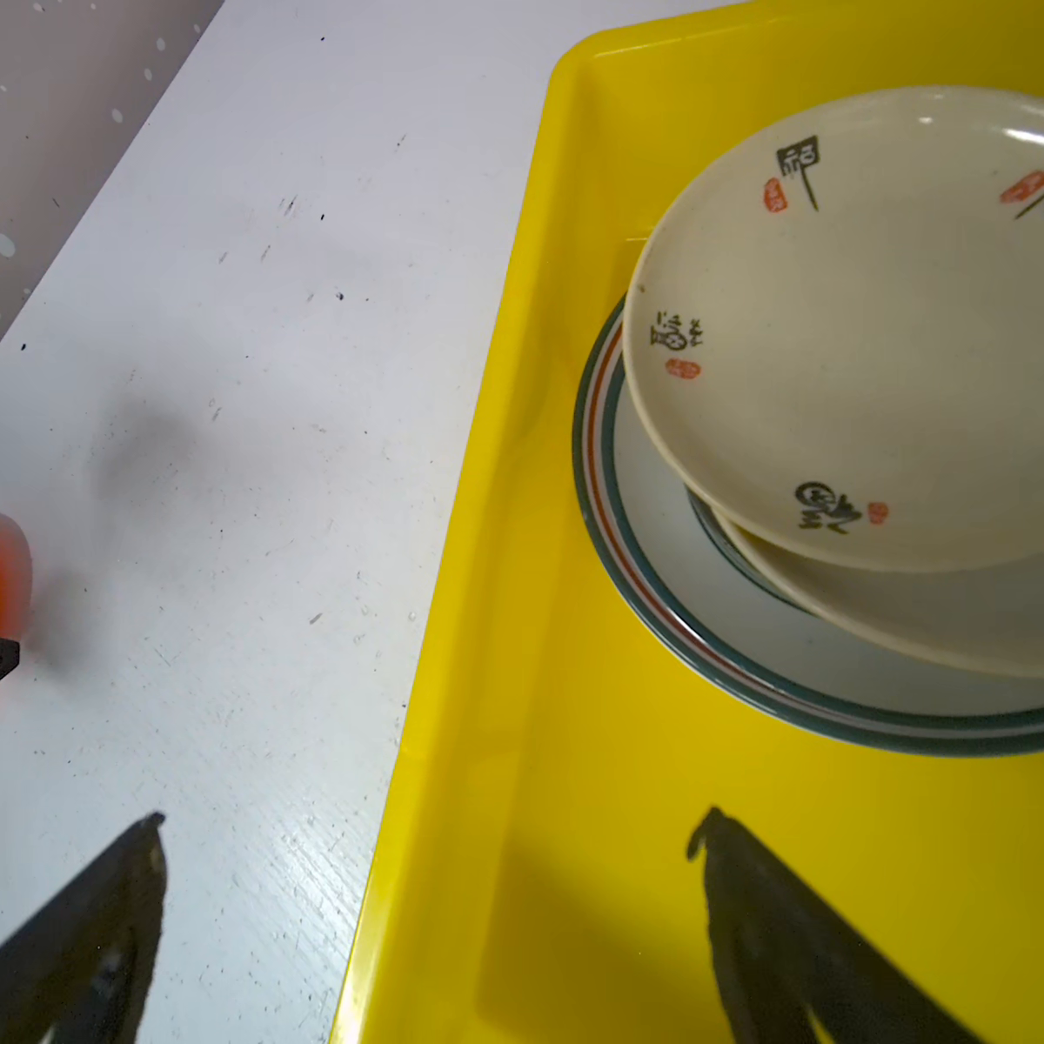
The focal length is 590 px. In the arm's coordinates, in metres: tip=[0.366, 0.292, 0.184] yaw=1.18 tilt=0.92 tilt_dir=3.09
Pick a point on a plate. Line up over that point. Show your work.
Plate: pixel (934, 317)
Going straight down, the gripper lands at: (593, 795)
Error right in the picture ≈ 0.130 m
Error up in the picture ≈ 0.135 m
Picture right, in the arm's axes = (cos(yaw), sin(yaw)) = (cos(1.18), sin(1.18)) = (0.381, 0.925)
Picture up, in the arm's axes = (-sin(yaw), cos(yaw)) = (-0.925, 0.381)
Move = error right · picture right + error up · picture up = 0.130 · (0.381, 0.925) + 0.135 · (-0.925, 0.381) = (-0.075, 0.172) m
Target = tip + move = (0.366, 0.292) + (-0.075, 0.172) = (0.291, 0.464) m
Length of the move = √((-0.075)² + 0.172²) = 0.188 m
Lined up already (within 0.02 m)? 0.188 ≥ 0.02, so no
